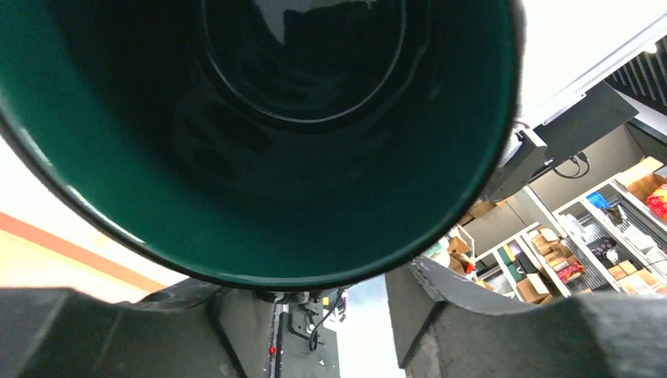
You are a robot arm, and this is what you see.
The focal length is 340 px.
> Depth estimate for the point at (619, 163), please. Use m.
Roughly 3.658 meters.
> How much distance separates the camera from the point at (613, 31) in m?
Roughly 0.678 meters.
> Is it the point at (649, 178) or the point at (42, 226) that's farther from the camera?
The point at (649, 178).
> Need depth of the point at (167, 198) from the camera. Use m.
Roughly 0.083 meters.
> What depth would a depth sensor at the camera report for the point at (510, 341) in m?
Roughly 0.040 meters.
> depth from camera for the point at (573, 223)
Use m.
Roughly 3.596 meters.
